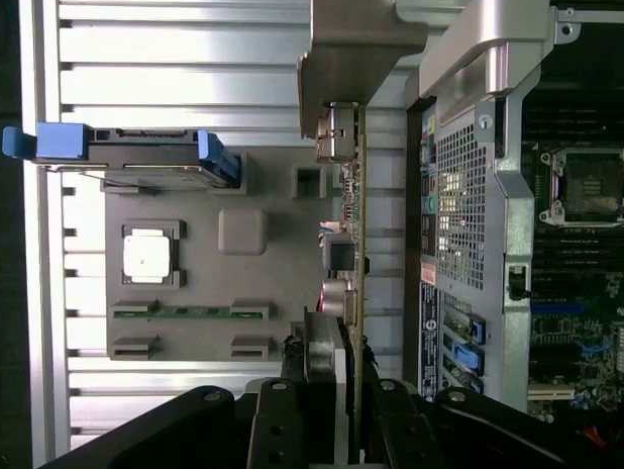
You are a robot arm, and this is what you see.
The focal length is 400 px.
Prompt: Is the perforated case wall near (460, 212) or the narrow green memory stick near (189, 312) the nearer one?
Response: The closer one is the perforated case wall.

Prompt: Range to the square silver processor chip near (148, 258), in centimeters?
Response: That's 36.5 cm.

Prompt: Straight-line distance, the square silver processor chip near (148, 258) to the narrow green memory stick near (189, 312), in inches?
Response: About 2.5 in.

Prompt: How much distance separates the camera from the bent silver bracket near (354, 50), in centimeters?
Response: 9.1 cm.

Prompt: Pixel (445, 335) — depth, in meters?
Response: Depth: 0.370 m.

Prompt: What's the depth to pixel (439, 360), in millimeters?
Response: It's 382 mm away.

